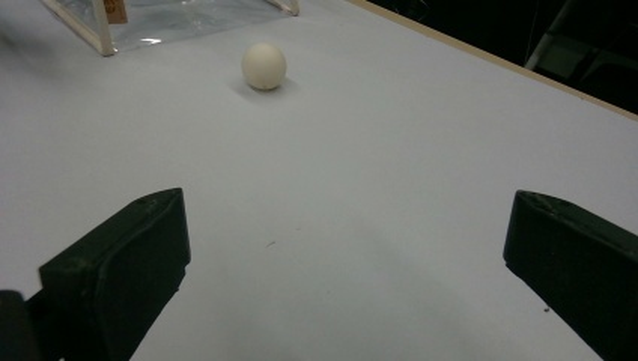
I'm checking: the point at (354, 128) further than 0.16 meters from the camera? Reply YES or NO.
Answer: YES
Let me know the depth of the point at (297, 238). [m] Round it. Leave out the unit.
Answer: 0.19
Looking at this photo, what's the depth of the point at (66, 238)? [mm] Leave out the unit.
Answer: 171
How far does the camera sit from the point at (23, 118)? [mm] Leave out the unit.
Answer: 233
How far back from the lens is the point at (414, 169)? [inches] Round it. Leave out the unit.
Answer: 10
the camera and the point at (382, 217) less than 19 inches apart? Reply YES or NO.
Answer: YES
